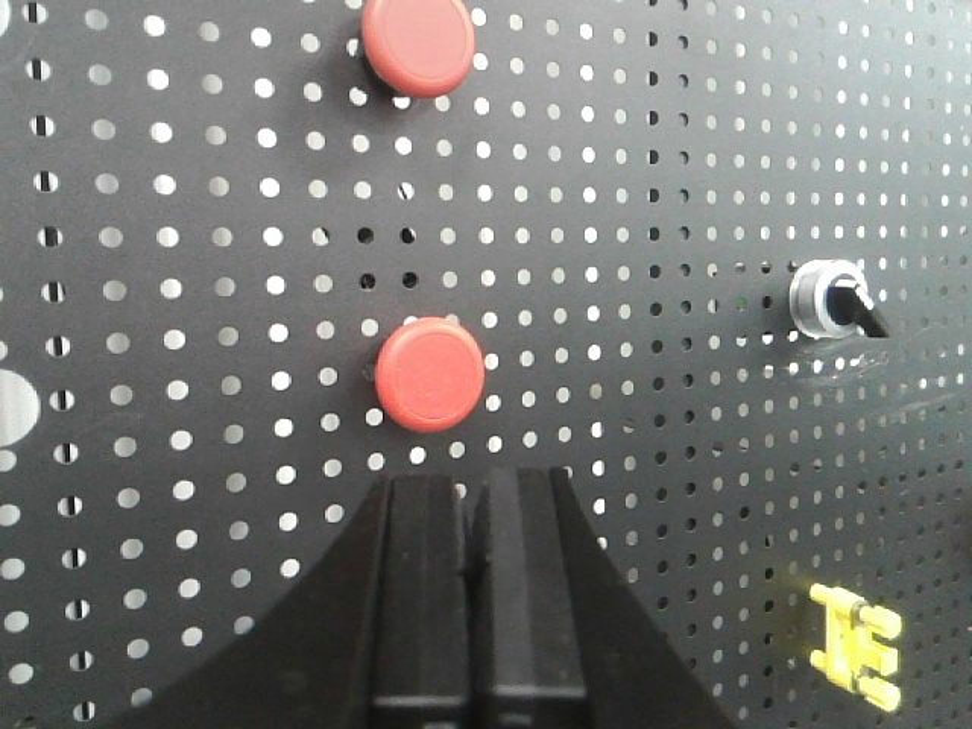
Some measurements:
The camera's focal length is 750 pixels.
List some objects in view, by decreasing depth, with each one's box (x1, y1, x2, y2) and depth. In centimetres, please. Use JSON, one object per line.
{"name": "white and black knob", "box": [790, 260, 888, 339], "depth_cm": 33.8}
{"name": "yellow plastic clip", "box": [809, 585, 902, 712], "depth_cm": 33.8}
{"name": "black pegboard", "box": [0, 0, 972, 729], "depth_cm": 33.0}
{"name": "red round disc", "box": [375, 317, 484, 433], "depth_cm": 25.4}
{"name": "red round disc", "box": [363, 0, 475, 97], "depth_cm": 24.4}

